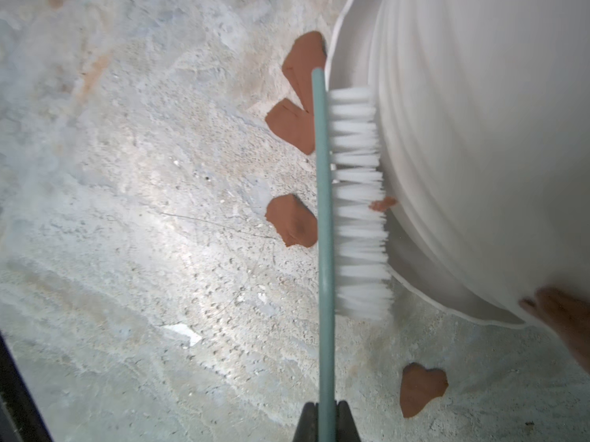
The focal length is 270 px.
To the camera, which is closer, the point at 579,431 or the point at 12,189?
the point at 12,189

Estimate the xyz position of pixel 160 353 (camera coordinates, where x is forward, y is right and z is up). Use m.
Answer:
(0.166, -0.078, -0.073)

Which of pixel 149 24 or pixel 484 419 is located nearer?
pixel 149 24

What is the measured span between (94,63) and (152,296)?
0.12 metres

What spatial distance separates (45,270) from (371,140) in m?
0.18

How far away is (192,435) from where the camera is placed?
0.576 ft

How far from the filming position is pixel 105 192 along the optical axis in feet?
0.49

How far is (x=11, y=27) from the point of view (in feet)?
0.46

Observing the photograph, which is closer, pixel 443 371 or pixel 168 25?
pixel 168 25

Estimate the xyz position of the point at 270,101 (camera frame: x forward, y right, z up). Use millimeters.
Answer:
(141, -12, 59)

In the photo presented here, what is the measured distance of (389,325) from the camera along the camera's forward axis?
16.3cm

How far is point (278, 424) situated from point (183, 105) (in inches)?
7.35

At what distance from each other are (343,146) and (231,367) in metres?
0.14

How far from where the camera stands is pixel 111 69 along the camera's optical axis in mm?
141

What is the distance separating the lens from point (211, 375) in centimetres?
16.8

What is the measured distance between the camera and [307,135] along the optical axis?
0.467ft

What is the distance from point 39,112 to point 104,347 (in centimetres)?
12.3

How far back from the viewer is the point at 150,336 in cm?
16.4

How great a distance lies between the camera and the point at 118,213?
153 millimetres

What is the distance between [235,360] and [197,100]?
140 millimetres

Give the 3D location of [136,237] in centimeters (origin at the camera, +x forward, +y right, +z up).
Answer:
(15.4, -8.6, -0.8)
